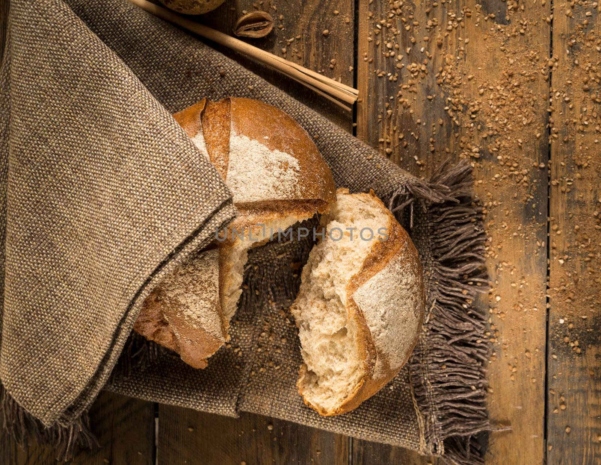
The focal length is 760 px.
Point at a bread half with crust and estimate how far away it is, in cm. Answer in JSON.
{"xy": [260, 202], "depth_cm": 52.0}
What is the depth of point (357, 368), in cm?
55.2
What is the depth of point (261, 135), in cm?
52.7
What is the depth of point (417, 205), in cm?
60.5
